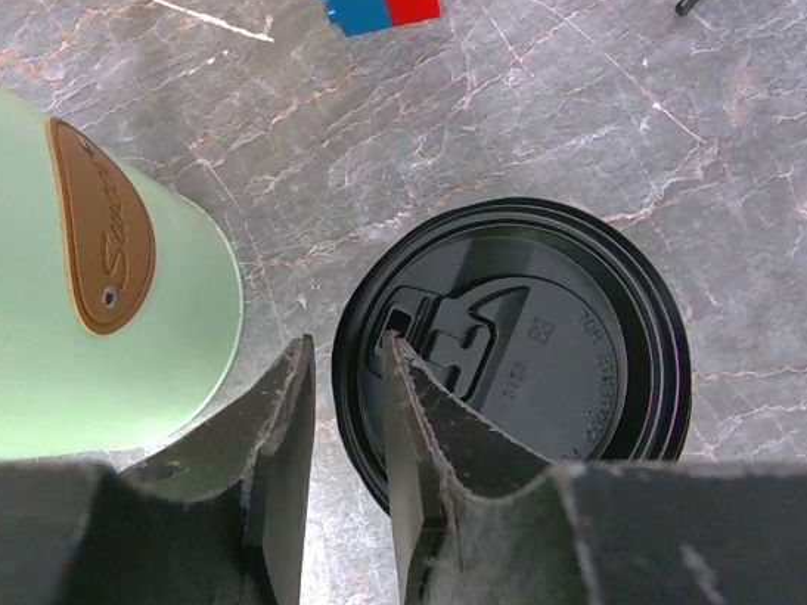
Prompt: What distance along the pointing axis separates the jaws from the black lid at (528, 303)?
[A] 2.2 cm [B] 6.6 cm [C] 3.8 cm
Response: A

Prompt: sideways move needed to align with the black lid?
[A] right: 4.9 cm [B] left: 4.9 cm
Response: A

